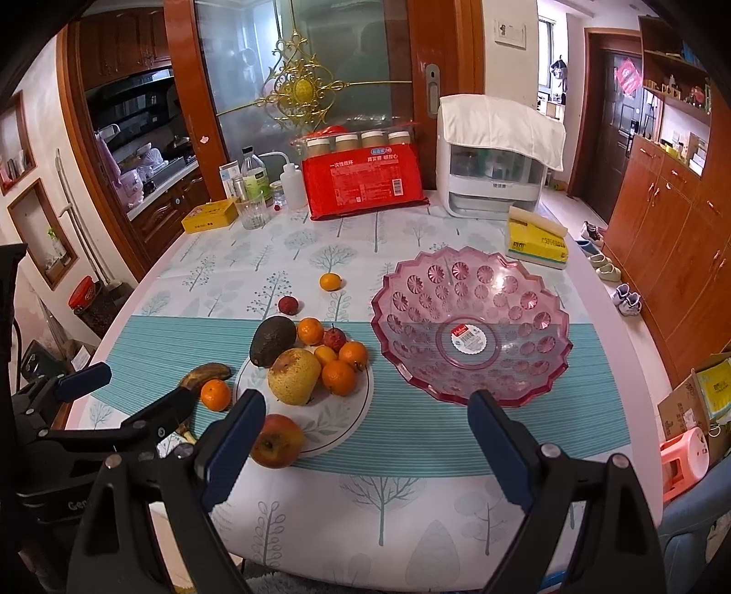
Quick one: depth of the yellow pear at pixel (293, 375) in millimeters? Roughly is fine.
Answer:
about 308 mm
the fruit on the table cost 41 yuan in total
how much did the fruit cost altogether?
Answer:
41 yuan
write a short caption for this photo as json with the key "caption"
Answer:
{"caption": "robot arms over a dining table with assorted fruit and a pink bowl"}
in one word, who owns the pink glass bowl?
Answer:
unknown
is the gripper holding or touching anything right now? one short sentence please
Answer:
no, the grippers aren't holding anything.
In this picture, how far from the camera is the red apple at pixel (278, 441) in millimeters? Roughly is fine.
Answer:
about 265 mm
In three-dimensional space, how far apart are the yellow pear at pixel (293, 375) and the white plate at pixel (347, 411) in millimeters? Roughly is fine.
Answer:
about 85 mm
